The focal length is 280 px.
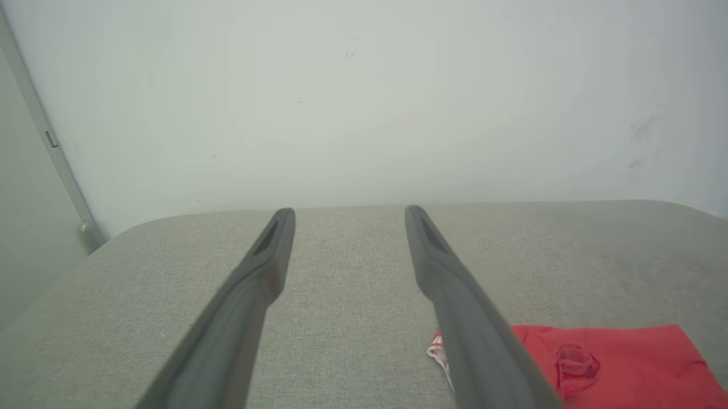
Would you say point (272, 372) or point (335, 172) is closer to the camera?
point (272, 372)

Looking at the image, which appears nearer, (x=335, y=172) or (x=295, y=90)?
(x=295, y=90)

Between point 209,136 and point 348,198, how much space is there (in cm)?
34.4

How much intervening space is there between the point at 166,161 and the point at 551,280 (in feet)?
2.504

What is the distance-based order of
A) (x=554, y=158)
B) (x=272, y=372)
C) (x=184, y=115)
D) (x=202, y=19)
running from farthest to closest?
(x=554, y=158)
(x=184, y=115)
(x=202, y=19)
(x=272, y=372)

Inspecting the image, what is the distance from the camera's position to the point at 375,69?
571 millimetres

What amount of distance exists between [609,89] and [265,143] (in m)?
0.793

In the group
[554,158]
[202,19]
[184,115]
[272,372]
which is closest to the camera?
[272,372]

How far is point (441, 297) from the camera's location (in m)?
0.072

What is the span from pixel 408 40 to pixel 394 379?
1.862 feet

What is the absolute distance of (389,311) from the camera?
0.281 m

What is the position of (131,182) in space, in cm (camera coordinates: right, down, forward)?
(-55.4, -2.8, 65.6)

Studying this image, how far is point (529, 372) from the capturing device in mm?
52

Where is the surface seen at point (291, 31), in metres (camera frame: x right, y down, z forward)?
(-0.136, -0.316, 0.535)

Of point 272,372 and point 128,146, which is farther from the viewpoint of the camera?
point 128,146

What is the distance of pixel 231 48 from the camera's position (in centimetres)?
54.1

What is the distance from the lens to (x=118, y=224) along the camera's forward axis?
70.8 cm

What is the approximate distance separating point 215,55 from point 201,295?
0.470 m

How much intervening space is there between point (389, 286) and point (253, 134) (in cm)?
47.0

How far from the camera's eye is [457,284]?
2.76 inches

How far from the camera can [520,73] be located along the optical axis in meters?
0.590

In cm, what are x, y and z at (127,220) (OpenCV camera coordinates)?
(-60.5, 6.7, 70.3)

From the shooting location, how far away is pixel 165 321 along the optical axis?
27.3cm
